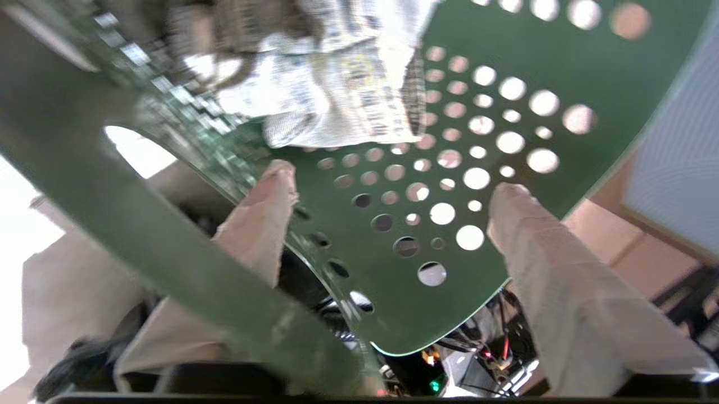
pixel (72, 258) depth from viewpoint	43 cm
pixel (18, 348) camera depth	44 cm
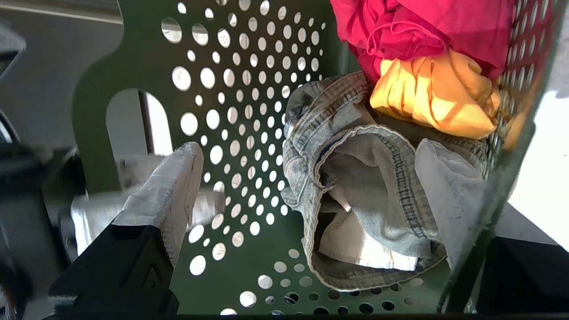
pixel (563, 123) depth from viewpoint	32 cm
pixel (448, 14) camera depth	21 cm
